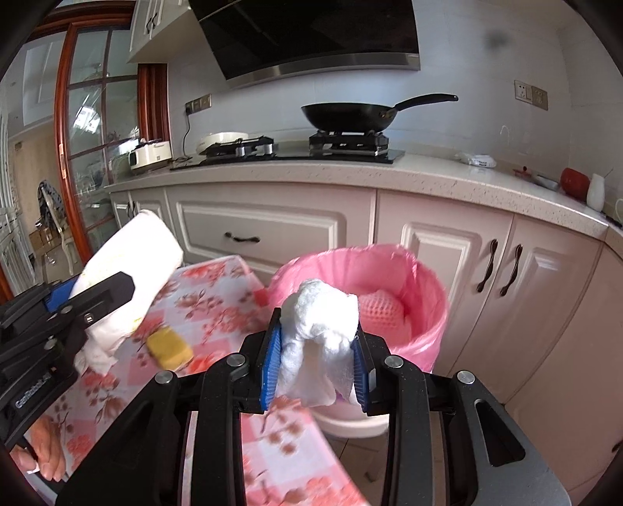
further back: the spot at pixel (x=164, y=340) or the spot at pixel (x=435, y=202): the spot at pixel (x=435, y=202)
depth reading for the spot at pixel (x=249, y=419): 21.4 cm
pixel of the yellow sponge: (x=170, y=347)
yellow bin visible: no
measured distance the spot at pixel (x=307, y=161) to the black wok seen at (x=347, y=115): 21.8 cm
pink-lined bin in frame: yes
